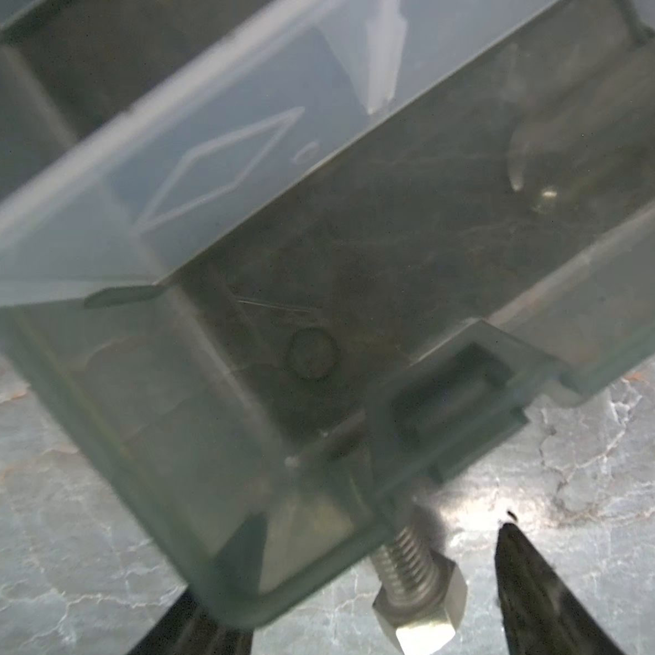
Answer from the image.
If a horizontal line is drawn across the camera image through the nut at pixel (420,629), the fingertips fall above it.
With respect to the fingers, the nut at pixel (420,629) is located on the right.
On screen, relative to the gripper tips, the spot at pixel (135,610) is lower.
